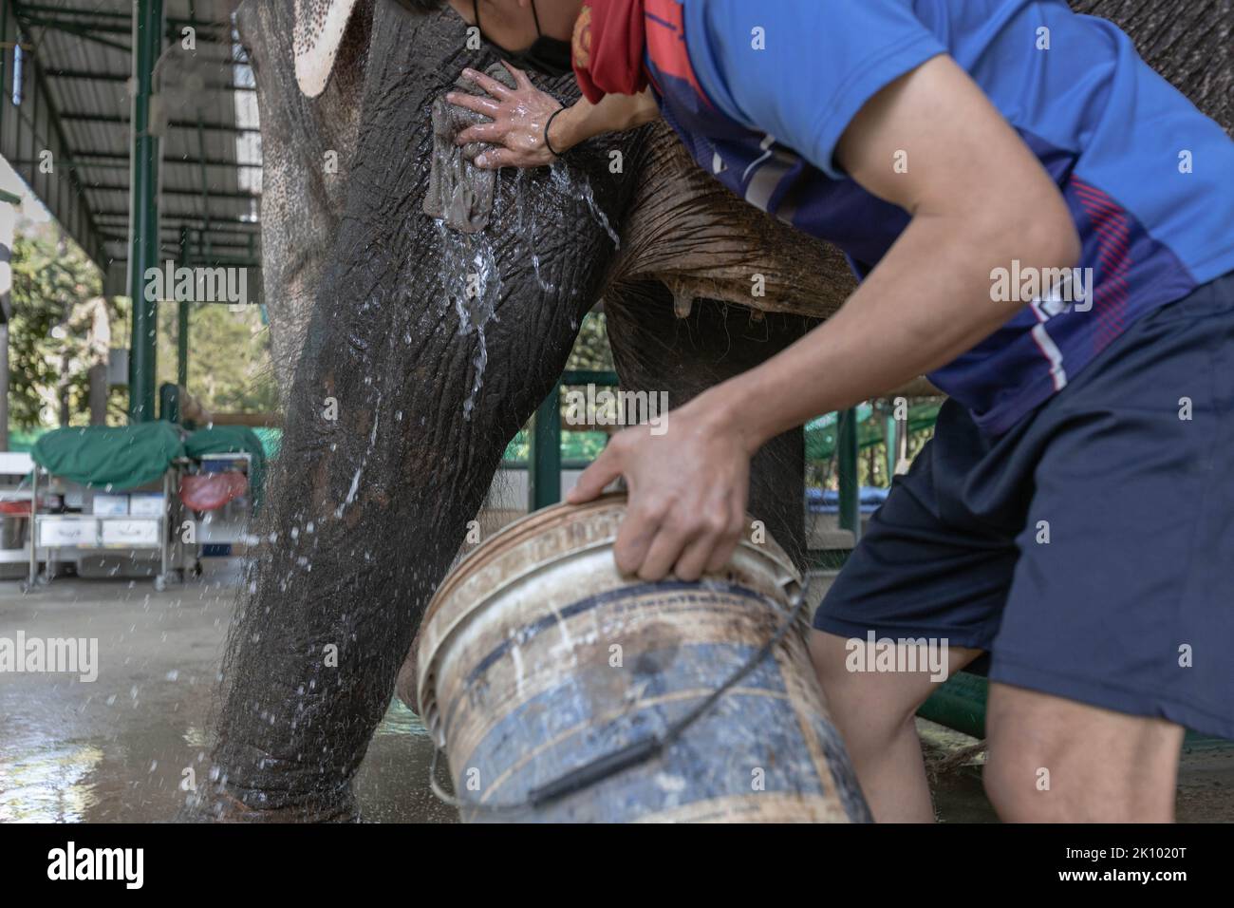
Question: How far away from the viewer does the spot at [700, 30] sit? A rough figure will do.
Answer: about 155 cm

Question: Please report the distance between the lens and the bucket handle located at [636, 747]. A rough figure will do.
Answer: about 154 cm

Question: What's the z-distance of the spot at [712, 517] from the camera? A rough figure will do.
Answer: about 158 cm

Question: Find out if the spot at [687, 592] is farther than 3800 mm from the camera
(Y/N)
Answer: N

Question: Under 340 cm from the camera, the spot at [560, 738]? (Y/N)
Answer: Y

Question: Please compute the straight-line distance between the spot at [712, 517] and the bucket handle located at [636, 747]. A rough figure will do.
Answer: about 21 cm

